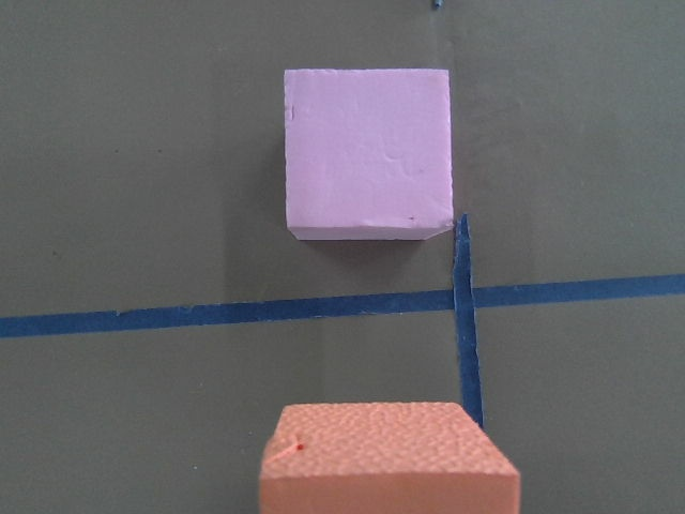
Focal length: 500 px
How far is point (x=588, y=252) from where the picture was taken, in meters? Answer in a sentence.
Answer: The depth of point (x=588, y=252) is 0.244 meters.
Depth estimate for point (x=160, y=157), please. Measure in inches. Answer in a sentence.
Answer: In this image, the depth of point (x=160, y=157) is roughly 9.5 inches.
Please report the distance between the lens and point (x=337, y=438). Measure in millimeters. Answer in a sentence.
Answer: The z-distance from the camera to point (x=337, y=438) is 123 millimeters.
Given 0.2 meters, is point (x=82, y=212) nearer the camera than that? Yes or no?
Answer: No.
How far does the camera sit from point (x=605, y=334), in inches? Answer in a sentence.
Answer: Seen from the camera, point (x=605, y=334) lies at a depth of 9.5 inches.
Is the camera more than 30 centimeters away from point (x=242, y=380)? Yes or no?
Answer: No.
